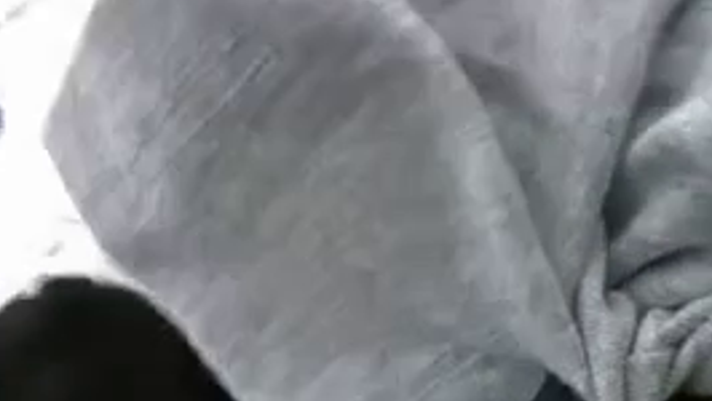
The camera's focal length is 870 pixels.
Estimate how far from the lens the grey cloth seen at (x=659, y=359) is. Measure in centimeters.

8.2

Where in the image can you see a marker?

not found

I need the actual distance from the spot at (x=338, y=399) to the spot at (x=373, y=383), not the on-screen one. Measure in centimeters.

0.5

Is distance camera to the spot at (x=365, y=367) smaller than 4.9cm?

no

